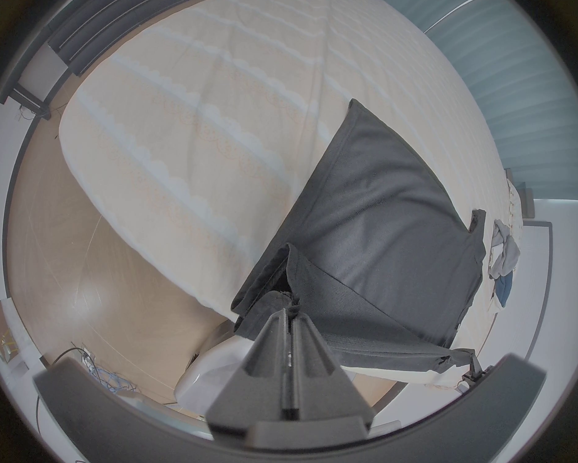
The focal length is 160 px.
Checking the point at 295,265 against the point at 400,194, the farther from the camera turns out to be the point at 400,194.
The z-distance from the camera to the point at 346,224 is 0.164 meters.
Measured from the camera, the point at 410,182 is 0.183 meters away.
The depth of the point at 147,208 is 0.121 meters.
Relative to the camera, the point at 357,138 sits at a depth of 0.164 meters.
